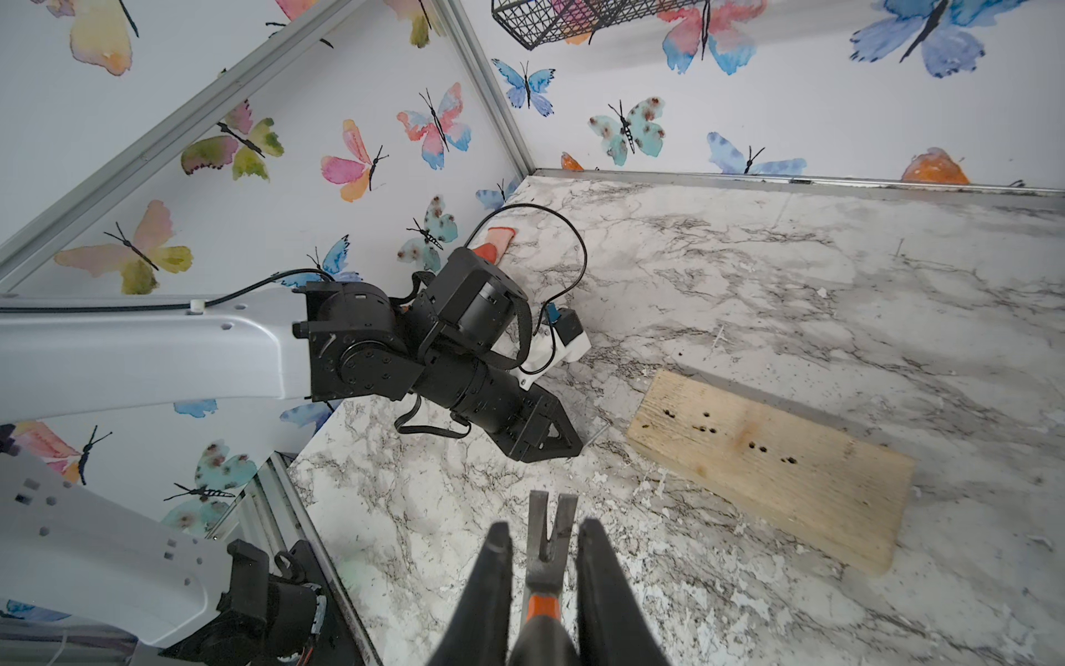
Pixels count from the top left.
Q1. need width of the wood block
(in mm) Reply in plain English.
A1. Measured across, the wood block comes to 85 millimeters.

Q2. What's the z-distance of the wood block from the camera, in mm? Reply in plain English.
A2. The distance between the lens and the wood block is 311 millimeters.

